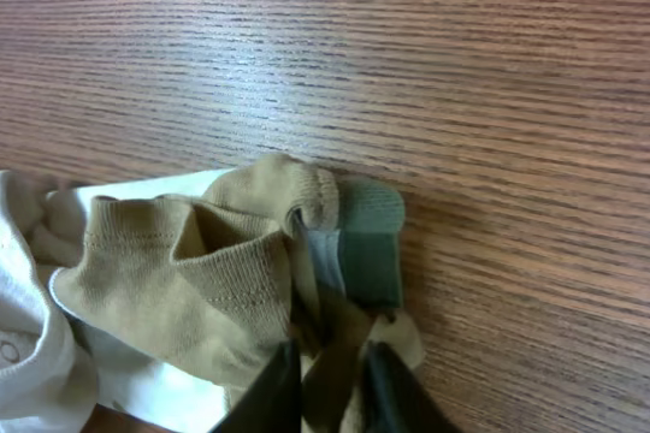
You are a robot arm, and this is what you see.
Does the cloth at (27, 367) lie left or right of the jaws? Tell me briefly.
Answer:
For the cloth at (27, 367), it's left.
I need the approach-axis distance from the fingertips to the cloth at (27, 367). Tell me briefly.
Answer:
Around 2.0 centimeters forward.
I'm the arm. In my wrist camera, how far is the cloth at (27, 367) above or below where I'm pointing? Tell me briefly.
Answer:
Shift 2.5 centimeters down to line up.
